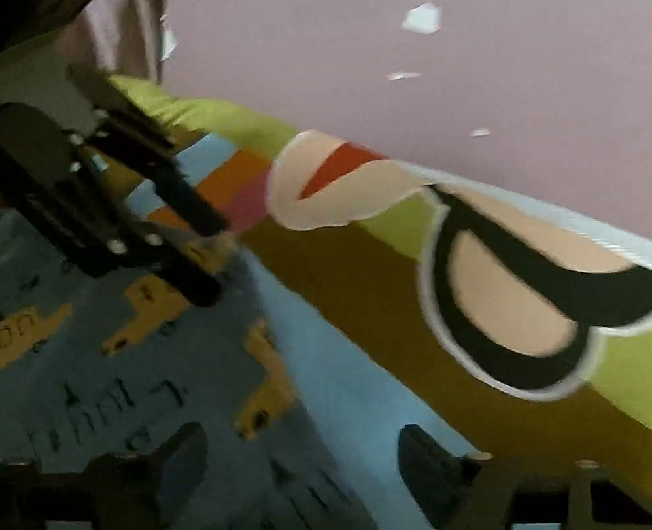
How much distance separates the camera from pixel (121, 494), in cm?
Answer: 7.0 cm
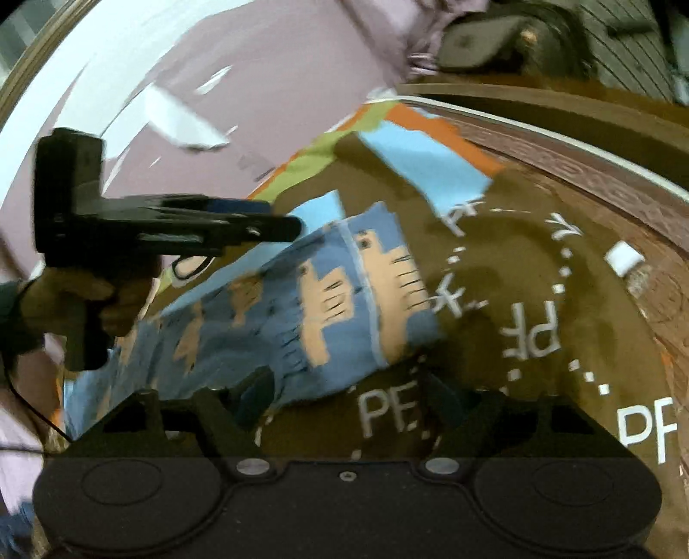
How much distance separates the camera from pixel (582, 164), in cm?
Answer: 17.4 cm
